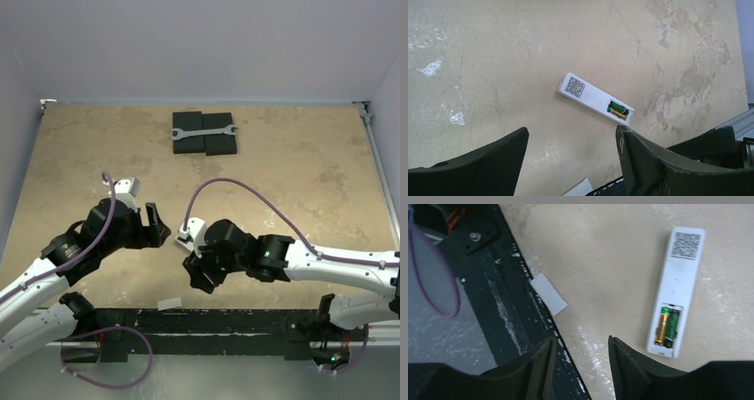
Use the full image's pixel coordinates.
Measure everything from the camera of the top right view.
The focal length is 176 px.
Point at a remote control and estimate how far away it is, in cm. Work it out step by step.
Position in the image: (593, 98)
Endpoints: (591, 109), (601, 90)
Size in pixels = √((601 - 591)² + (109 - 90)²) = 21 px
Real size ≈ 3.6 cm
Distance from the camera = focal length · real size / size in pixels = 176 · 3.6 / 21 = 30.2 cm
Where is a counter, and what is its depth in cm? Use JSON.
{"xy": [530, 41], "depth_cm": 26.9}
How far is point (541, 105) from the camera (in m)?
0.275
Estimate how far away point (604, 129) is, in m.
0.325
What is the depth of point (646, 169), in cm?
8.6
